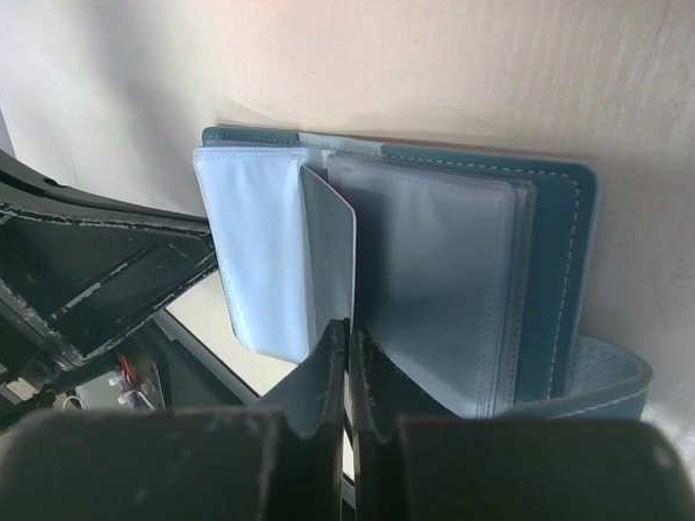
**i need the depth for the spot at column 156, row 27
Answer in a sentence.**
In this image, the depth of the spot at column 156, row 27 is roughly 21.9 cm.

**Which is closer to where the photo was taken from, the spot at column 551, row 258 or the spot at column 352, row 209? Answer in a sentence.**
Depth-wise, of the spot at column 551, row 258 and the spot at column 352, row 209, the nearer is the spot at column 551, row 258.

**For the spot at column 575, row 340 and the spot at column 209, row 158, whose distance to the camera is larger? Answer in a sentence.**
Of the pair the spot at column 575, row 340 and the spot at column 209, row 158, the one farther out is the spot at column 209, row 158.

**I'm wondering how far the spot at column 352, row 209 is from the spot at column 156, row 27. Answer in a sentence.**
The actual distance between the spot at column 156, row 27 and the spot at column 352, row 209 is close to 15.1 cm.

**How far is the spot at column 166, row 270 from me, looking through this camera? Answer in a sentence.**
The spot at column 166, row 270 lies at roughly 20.4 cm from the camera.

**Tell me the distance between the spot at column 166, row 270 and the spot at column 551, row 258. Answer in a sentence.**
The estimated distance from the spot at column 551, row 258 to the spot at column 166, row 270 is 15.8 cm.

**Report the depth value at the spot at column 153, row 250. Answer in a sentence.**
The camera's distance to the spot at column 153, row 250 comes out to 20.0 cm.

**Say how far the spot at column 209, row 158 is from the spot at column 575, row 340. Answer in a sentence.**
The real-world distance between the spot at column 209, row 158 and the spot at column 575, row 340 is approximately 14.7 cm.

